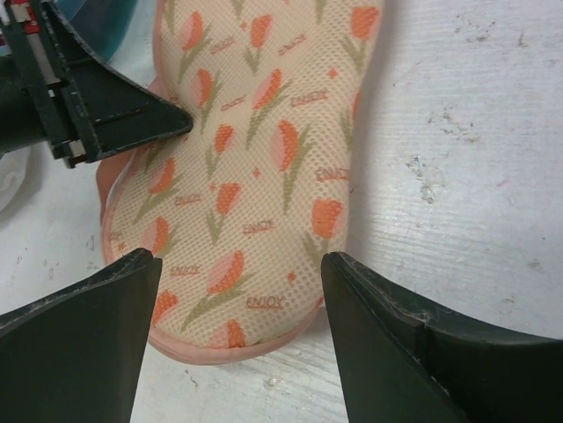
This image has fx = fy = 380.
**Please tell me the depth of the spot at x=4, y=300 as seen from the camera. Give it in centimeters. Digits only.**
36.8

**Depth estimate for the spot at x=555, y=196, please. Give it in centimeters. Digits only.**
19.2

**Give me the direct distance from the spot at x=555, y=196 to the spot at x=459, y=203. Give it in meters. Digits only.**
0.040

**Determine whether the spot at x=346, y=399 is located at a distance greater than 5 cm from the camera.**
Yes

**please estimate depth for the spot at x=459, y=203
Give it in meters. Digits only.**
0.208

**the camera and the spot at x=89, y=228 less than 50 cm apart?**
Yes

